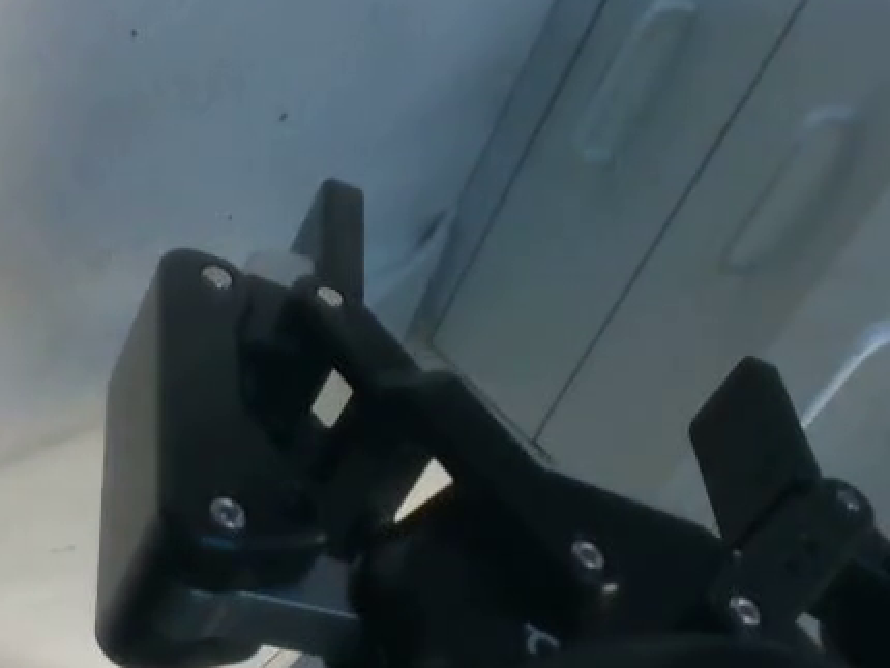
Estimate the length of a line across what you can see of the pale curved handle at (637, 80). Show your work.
Physical size ≈ 2.1 cm
Edge pixels: (612, 65), (656, 92)
Size in the image = √((656 − 612)² + (92 − 65)²) = 52 px
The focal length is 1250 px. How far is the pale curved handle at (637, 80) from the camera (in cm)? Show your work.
Depth = focal length × physical size ÷ size in the image = 1250 × 2.1 ÷ 52 = 50.5 cm
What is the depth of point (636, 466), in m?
0.534
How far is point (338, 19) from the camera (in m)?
0.451
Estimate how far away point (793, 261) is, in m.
0.466
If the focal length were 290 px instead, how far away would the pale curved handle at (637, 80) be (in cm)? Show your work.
Depth = focal length × physical size ÷ size in the image = 290 × 2.1 ÷ 52 = 11.7 cm
